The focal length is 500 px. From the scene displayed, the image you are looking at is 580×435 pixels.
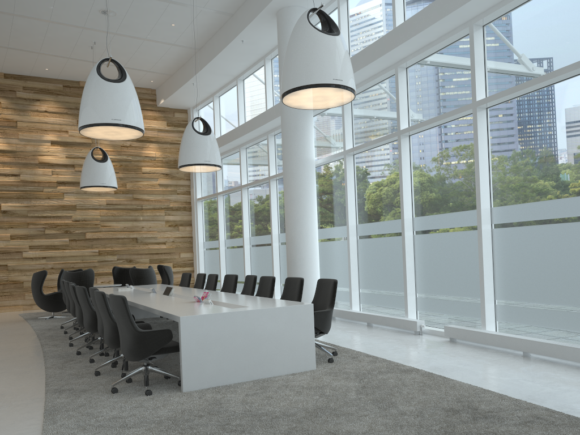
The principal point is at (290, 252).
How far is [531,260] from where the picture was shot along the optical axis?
6100mm

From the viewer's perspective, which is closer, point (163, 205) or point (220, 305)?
point (220, 305)

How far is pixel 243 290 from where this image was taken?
333 inches

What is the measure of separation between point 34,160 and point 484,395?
46.1ft

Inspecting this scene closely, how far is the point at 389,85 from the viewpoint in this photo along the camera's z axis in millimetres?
8488

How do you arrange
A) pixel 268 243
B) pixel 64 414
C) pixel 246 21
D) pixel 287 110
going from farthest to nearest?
pixel 268 243
pixel 246 21
pixel 287 110
pixel 64 414

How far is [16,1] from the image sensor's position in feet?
33.8

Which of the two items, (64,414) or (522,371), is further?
(522,371)

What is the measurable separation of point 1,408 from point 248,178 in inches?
383

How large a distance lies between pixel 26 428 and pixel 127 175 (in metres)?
12.5

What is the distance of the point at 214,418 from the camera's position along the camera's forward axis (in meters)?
3.99

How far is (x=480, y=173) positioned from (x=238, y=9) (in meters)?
7.14

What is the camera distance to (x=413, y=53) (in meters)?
7.67

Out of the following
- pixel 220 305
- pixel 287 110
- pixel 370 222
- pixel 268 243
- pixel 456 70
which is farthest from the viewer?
pixel 268 243

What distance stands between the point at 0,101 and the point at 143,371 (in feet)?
40.7

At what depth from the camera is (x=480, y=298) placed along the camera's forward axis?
21.8 ft

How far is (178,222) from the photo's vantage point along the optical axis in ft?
53.3

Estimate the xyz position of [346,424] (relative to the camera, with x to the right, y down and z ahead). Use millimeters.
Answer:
(420, 1282, 3739)

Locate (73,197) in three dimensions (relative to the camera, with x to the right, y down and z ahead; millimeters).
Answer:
(-6390, -1624, 14853)

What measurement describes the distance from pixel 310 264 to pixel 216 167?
2.71 m

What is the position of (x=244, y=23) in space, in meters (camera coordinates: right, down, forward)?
(-0.96, -4.89, 10.73)

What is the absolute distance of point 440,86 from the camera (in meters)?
7.41
